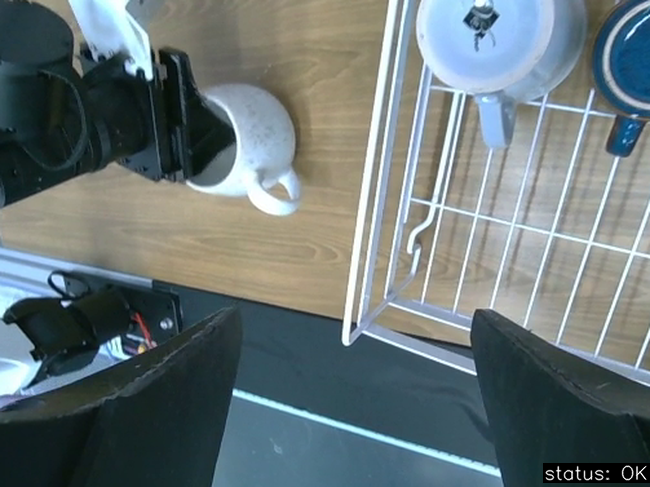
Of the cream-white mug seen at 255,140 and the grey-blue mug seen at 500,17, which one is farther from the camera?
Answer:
the cream-white mug
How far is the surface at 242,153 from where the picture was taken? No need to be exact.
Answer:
roughly 15 in
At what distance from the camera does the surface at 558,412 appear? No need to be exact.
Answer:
roughly 3 in
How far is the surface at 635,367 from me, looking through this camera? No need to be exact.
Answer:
roughly 15 in
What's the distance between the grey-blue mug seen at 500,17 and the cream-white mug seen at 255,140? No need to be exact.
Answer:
roughly 9 in
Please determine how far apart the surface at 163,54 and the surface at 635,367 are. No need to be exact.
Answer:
roughly 16 in
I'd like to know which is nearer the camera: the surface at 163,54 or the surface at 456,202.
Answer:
the surface at 163,54
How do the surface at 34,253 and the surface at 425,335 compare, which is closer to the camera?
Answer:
the surface at 425,335
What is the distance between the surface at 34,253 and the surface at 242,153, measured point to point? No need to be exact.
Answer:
roughly 19 in
